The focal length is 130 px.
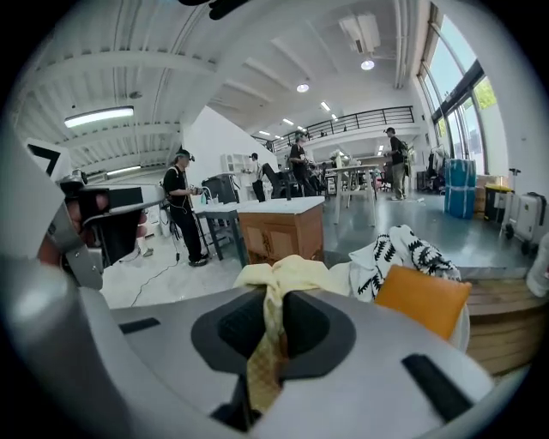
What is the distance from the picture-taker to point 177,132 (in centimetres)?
233.7

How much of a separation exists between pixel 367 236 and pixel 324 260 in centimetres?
57.9

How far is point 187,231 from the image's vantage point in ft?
5.716

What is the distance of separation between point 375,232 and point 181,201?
8.359ft

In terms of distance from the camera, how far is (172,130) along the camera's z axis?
225.6 centimetres

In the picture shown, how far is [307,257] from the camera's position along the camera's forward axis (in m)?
0.860

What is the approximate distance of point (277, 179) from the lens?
189.2 centimetres

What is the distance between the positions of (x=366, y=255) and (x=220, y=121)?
16.974 ft

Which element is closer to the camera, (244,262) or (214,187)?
(244,262)

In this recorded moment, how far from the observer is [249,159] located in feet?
14.587

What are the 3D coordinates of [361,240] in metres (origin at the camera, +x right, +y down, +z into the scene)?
(0.846, 0.218, 1.158)

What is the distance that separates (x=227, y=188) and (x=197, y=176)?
0.773 meters

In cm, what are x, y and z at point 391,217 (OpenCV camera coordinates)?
(175.5, -2.3, 160.7)

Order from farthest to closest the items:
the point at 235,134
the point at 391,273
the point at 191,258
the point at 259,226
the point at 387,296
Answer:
the point at 235,134 > the point at 191,258 > the point at 259,226 > the point at 391,273 > the point at 387,296

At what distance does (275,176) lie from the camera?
1880 mm

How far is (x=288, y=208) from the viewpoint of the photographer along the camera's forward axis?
0.841m

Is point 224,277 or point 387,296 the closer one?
point 387,296

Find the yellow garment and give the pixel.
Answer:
(283, 278)
